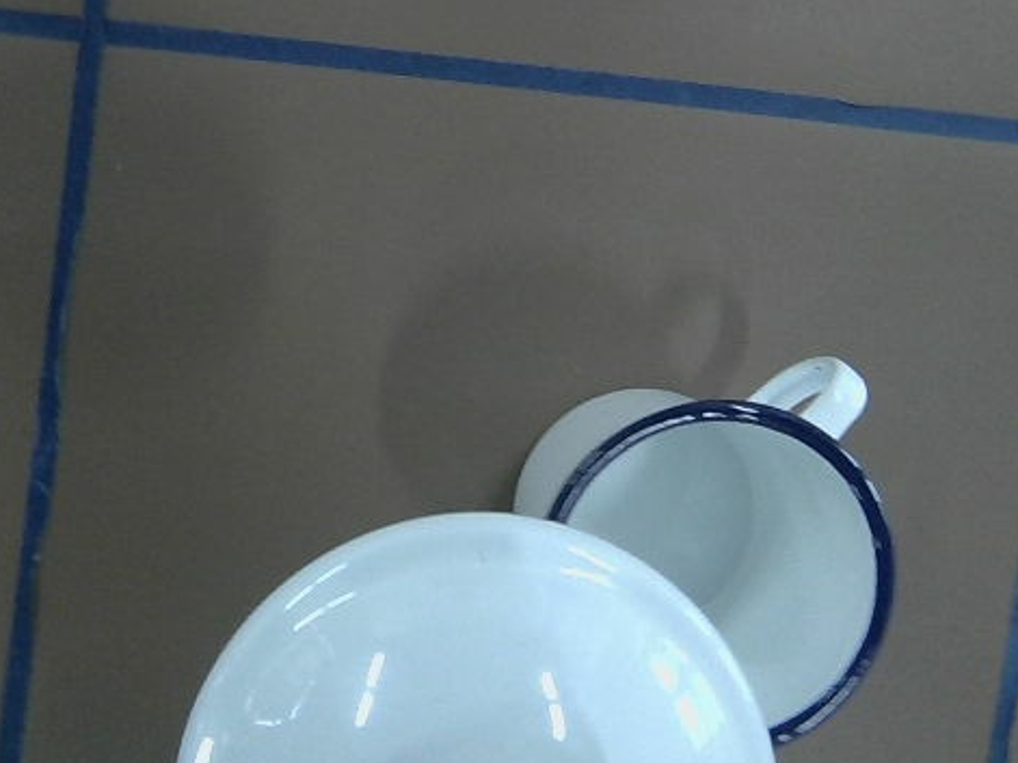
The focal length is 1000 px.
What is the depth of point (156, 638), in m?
0.394
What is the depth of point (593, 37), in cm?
39.1
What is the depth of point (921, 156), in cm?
39.7
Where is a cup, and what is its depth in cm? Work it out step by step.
Position in the image: (740, 498)
Opposite edges: (627, 389), (885, 619)
Size in the image = √((885 − 627)² + (619 − 389)²) = 346 px
Physical size ≈ 12.2 cm
Depth = focal length × physical size ÷ size in the image = 1000 × 12.2 ÷ 346 = 35.3 cm
